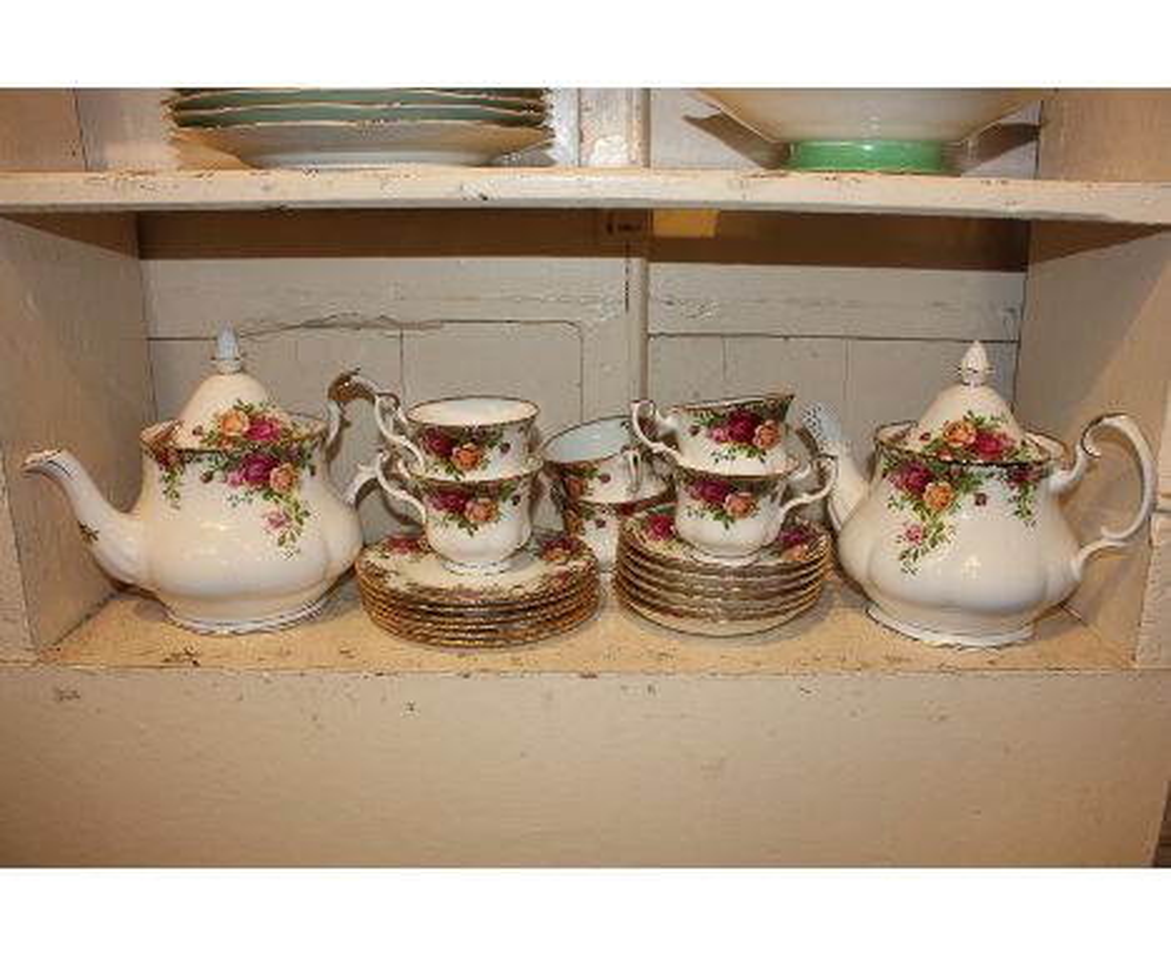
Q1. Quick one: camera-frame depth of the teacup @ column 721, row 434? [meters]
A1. 1.012 m or so.

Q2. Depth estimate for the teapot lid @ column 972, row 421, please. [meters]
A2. 0.972 m or so.

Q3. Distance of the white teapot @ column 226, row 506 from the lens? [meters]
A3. Depth: 0.988 m.

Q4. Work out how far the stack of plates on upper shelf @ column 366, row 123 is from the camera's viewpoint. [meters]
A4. Roughly 0.893 m.

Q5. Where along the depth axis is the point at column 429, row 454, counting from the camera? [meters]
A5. Approximately 1.009 m.

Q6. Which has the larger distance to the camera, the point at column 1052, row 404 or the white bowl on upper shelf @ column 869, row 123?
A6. The point at column 1052, row 404 is the more distant one.

